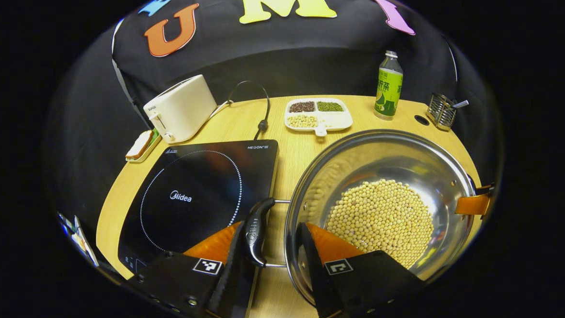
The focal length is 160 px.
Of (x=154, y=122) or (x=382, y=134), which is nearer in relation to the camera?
(x=382, y=134)

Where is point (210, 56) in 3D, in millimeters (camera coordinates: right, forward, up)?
(-261, 401, 433)

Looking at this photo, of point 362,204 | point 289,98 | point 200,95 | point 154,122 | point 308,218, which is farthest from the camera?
point 289,98

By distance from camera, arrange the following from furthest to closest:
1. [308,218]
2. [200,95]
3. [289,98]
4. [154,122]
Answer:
1. [289,98]
2. [200,95]
3. [154,122]
4. [308,218]

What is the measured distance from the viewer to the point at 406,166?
18.4 cm

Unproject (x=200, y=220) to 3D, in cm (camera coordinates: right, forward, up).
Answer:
(-10.1, 15.6, -8.7)

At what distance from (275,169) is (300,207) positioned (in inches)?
3.48

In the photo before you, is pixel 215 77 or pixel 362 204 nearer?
pixel 362 204

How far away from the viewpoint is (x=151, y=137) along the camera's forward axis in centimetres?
37.5

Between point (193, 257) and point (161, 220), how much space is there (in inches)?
6.07

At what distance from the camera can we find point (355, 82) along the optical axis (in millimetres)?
478

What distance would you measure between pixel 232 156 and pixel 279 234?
147 mm

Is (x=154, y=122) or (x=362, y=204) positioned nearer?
(x=362, y=204)

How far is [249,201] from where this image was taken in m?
0.173

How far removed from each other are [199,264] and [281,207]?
16.1 centimetres

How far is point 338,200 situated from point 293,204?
0.095 meters

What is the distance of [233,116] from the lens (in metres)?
0.433

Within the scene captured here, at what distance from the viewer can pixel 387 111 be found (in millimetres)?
296

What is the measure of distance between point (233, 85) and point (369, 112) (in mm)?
483

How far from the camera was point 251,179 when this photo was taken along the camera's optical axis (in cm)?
19.6

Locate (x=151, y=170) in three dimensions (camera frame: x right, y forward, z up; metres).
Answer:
(-0.271, 0.233, -0.026)

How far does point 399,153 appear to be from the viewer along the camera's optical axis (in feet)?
0.591

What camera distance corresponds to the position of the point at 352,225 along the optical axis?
172 mm
